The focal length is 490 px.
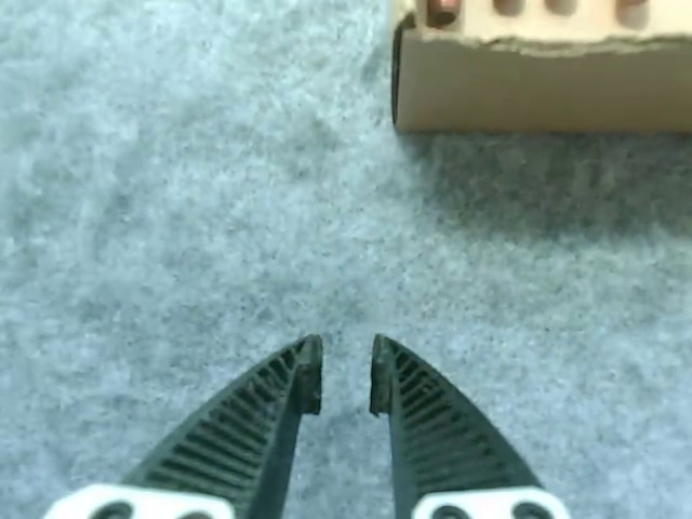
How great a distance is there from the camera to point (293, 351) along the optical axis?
11.8 cm

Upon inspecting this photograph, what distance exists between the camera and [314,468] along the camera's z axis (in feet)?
0.434

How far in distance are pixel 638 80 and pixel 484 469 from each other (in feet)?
0.299

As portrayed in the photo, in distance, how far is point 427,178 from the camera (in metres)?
0.144

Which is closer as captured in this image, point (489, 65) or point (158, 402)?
point (489, 65)

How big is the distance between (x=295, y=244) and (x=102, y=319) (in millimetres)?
60

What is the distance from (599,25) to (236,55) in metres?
0.111

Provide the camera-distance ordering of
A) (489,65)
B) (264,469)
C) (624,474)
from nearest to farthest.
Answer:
1. (264,469)
2. (489,65)
3. (624,474)

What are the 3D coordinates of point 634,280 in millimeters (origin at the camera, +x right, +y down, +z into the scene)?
(77, 6, 137)

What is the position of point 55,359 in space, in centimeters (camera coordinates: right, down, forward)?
(-8.7, 2.8, 14.0)

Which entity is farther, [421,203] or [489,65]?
[421,203]

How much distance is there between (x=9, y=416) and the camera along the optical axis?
0.454 feet

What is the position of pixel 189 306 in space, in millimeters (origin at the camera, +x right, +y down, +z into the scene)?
(-49, 13, 141)

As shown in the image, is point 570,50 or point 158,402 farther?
point 158,402

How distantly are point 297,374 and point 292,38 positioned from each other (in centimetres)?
10.4

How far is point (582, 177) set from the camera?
14.2 cm

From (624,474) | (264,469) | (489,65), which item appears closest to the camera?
(264,469)

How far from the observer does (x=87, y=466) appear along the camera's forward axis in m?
0.135

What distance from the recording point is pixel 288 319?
13.9 cm

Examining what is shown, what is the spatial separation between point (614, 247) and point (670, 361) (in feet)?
0.113

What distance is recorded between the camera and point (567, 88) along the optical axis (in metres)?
0.115

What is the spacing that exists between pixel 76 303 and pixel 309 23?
11.0 centimetres

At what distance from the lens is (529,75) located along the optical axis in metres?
0.109
